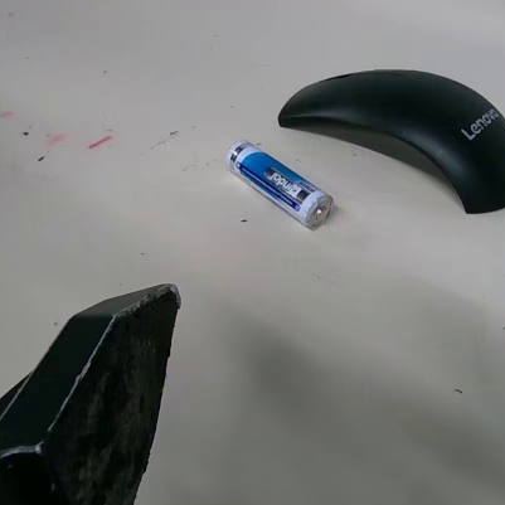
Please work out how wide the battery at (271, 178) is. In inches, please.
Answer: 0.5
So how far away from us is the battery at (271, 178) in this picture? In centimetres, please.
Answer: 18.7
